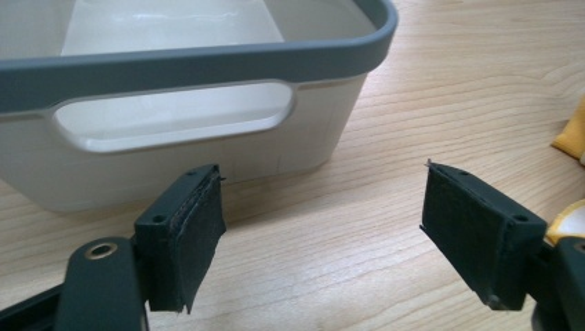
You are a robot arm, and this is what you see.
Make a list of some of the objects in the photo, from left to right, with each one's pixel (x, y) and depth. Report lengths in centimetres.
white plastic bin: [104, 102]; 20.2 cm
yellow fabric object: [570, 221]; 18.2 cm
yellow fabric object: [571, 141]; 22.0 cm

